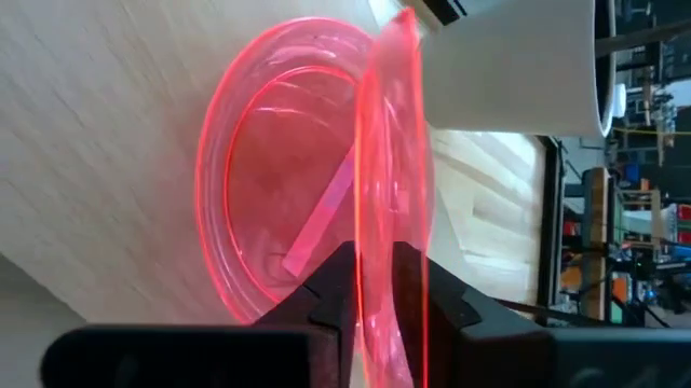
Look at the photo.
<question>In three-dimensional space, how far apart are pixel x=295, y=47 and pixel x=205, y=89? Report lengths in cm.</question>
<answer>5.1cm</answer>
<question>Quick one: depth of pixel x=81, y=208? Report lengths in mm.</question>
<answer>99mm</answer>
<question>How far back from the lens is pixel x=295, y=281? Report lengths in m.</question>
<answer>0.160m</answer>
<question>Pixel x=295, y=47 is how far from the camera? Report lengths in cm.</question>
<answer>15.7cm</answer>
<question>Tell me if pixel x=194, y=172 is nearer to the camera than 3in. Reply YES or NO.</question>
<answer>NO</answer>
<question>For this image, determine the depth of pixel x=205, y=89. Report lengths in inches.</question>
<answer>5.0in</answer>
